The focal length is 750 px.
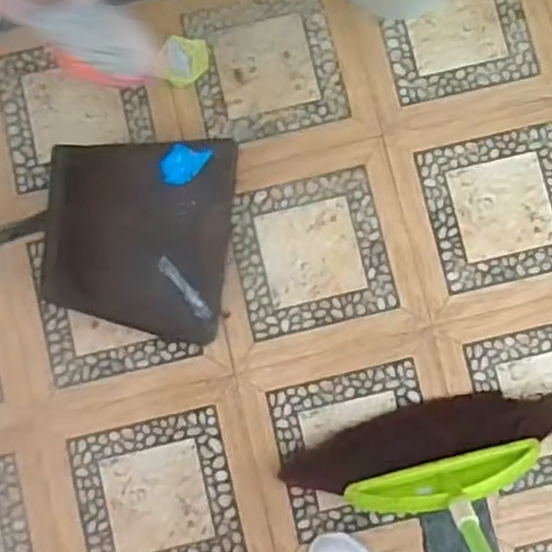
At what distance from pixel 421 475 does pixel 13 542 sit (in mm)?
586

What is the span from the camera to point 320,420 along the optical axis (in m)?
1.092

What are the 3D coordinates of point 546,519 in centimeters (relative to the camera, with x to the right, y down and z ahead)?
(38.7, 34.7, 106.6)

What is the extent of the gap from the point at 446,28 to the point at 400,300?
0.421 metres

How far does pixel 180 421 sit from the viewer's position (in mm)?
1103

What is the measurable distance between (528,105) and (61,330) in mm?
772

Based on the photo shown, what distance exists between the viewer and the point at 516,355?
1.094m

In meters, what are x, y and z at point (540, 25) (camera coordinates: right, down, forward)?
(0.404, -0.383, 1.130)

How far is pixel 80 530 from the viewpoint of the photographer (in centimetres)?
108.9

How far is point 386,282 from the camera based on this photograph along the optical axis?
43.55 inches

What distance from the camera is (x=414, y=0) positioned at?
1128mm

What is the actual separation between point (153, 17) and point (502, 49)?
53.2 cm

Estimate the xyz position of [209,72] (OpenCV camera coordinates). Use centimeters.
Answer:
(-10.0, -31.1, 115.5)

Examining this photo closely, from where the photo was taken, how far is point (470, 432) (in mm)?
1000

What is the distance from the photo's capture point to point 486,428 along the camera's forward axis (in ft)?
3.310

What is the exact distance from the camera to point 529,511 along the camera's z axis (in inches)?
41.98

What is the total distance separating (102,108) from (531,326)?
2.370 feet

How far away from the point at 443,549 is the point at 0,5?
3.343 feet
